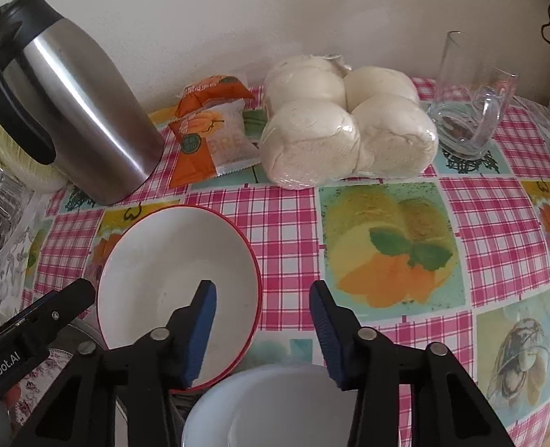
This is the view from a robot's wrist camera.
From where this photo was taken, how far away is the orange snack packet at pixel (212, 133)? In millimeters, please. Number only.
213

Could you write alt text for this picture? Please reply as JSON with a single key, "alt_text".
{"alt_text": "Black gripper fingers over a table with a pink checked, fruit-patterned cloth, holding white dishes, a metal flask, an orange packet, a bag of round white items and a clear glass."}

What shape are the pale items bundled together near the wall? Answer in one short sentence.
They are rounded, like plump balls or buns.

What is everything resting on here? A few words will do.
A table with a patterned tablecloth

